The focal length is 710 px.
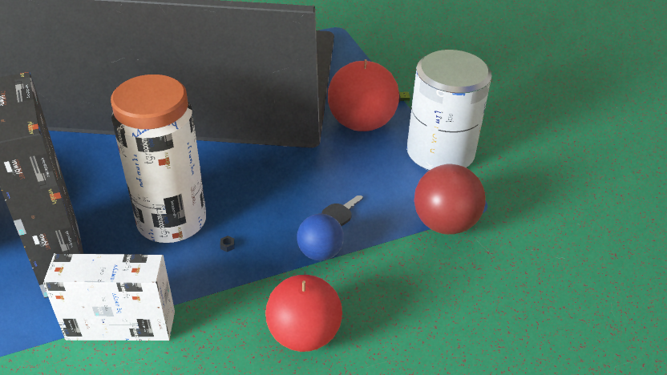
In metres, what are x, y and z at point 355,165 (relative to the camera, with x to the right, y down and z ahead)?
(0.023, -0.023, 0.754)

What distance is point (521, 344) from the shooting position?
59.1cm

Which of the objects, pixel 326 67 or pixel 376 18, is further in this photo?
pixel 376 18

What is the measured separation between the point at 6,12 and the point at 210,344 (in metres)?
0.333

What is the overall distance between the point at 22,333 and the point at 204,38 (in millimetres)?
291

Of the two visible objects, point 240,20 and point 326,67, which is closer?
point 240,20

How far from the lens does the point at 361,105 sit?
0.748 meters

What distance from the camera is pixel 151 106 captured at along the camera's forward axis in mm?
571

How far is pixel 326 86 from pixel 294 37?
235 mm

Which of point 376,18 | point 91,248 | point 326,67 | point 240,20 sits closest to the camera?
point 240,20

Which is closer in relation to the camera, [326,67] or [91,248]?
[91,248]

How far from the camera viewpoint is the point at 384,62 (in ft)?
2.964

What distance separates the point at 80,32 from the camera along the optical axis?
2.053 feet

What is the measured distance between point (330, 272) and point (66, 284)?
0.226m

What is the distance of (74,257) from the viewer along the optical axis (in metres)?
0.552

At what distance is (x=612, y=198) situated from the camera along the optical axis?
0.727m

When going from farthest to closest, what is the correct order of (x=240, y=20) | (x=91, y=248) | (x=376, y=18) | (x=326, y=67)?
1. (x=376, y=18)
2. (x=326, y=67)
3. (x=91, y=248)
4. (x=240, y=20)

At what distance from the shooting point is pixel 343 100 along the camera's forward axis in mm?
754

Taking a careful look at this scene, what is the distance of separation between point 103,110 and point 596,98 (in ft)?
1.874

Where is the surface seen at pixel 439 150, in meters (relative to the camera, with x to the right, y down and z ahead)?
(0.108, -0.038, 0.723)

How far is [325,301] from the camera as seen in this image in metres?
0.554

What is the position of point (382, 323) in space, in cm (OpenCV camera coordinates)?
(4.1, 11.6, 60.4)

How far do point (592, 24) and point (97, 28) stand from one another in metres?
0.684
